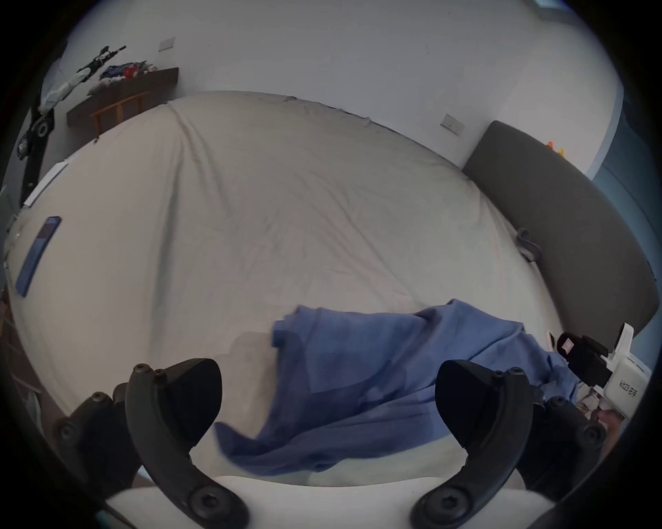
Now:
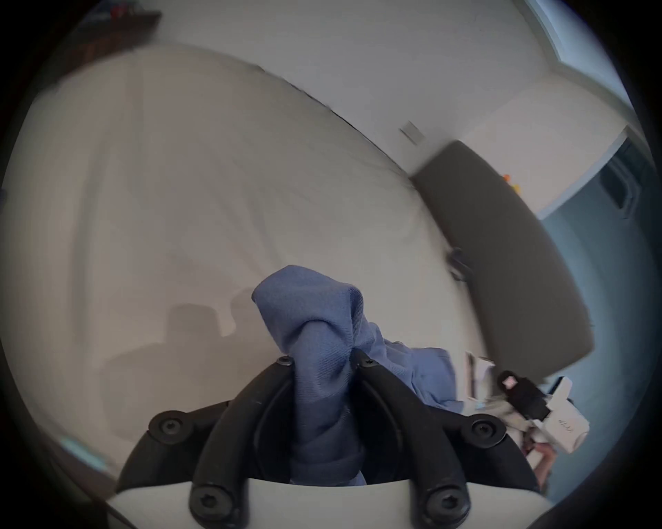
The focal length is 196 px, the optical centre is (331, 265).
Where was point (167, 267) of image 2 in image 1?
[268, 257]
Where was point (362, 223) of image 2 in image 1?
[434, 212]
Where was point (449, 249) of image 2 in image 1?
[515, 232]
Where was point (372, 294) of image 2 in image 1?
[460, 274]
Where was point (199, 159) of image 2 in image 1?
[275, 170]
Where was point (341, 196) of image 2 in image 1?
[409, 190]
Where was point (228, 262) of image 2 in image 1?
[327, 250]
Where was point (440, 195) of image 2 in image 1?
[494, 180]
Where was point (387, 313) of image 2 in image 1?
[476, 292]
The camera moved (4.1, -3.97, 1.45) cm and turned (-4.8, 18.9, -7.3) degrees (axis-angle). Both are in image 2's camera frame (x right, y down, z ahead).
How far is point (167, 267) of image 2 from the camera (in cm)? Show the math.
Match in image 1: (268, 257)
Lens distortion: too large to triangulate
Depth by eye ~ 15.4 cm
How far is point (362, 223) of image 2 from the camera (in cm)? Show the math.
Match in image 1: (434, 212)
Lens distortion: too large to triangulate
Depth by eye ~ 42.9 cm
